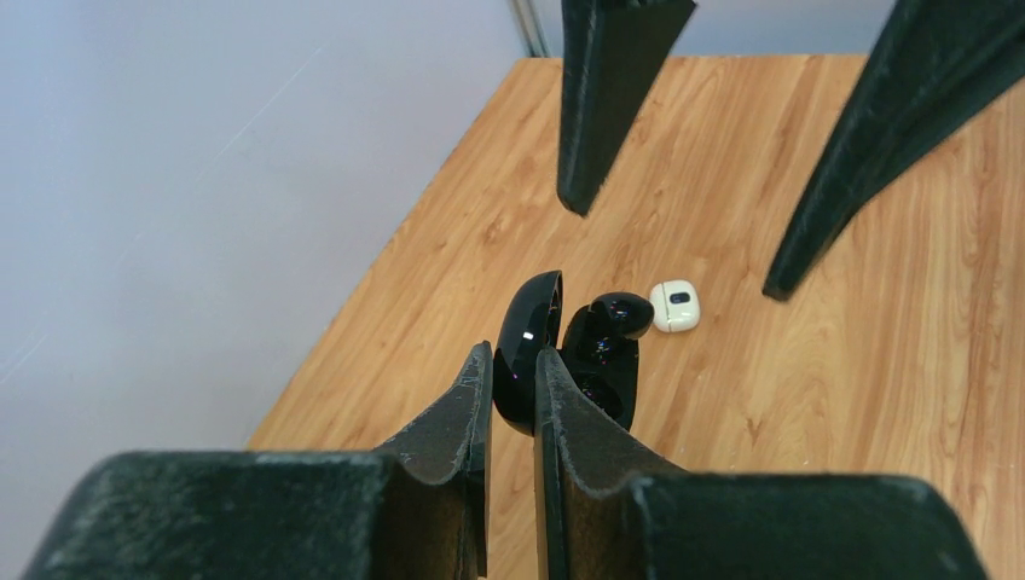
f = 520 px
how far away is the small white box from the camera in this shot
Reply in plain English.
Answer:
Looks like 498 millimeters.
